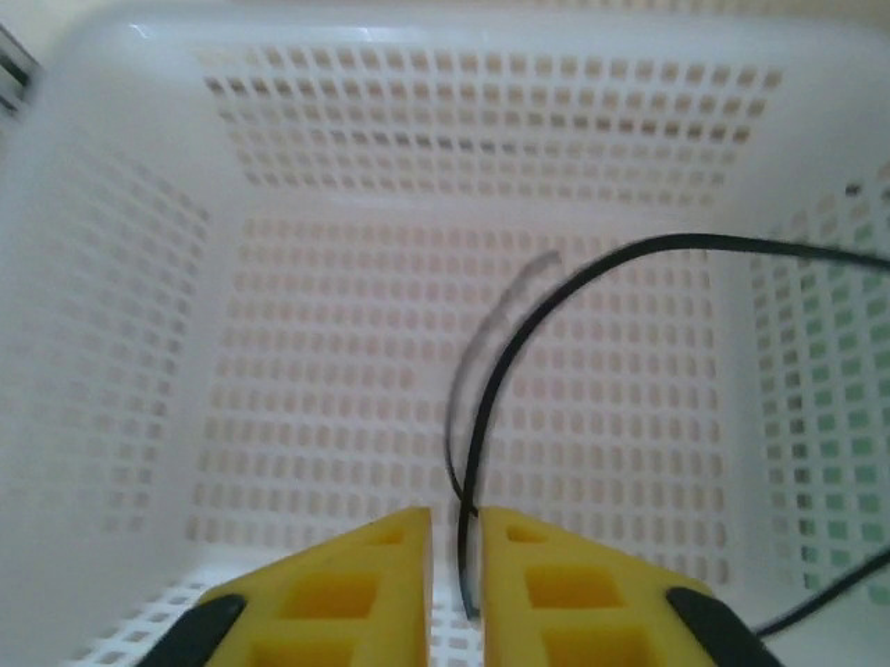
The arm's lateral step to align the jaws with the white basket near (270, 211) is 9.9 cm to the left.
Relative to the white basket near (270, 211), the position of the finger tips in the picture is lower.
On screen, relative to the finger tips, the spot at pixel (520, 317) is higher.
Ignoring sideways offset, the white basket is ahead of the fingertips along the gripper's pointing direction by 22.9 cm.
